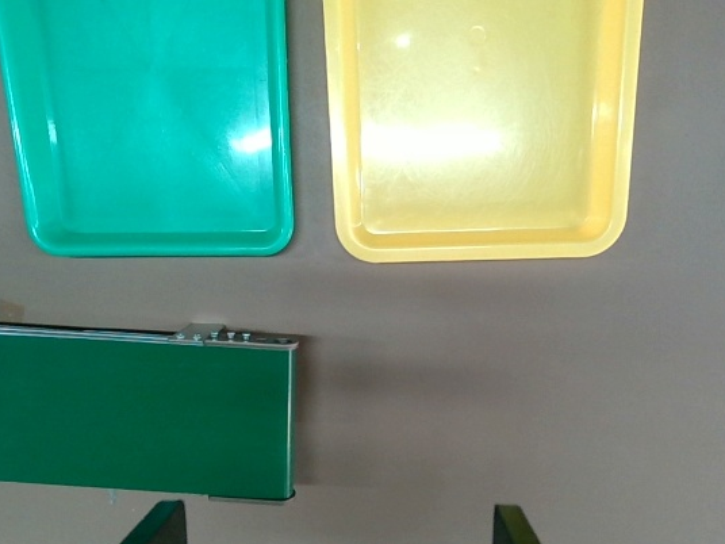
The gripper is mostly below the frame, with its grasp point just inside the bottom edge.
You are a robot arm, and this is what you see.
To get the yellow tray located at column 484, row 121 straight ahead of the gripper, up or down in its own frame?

up

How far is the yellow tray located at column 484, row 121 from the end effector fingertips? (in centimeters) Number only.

41.5

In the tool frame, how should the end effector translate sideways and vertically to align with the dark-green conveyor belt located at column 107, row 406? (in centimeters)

23.8 to the left / 5.1 down

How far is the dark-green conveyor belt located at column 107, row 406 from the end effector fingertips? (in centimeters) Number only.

40.0

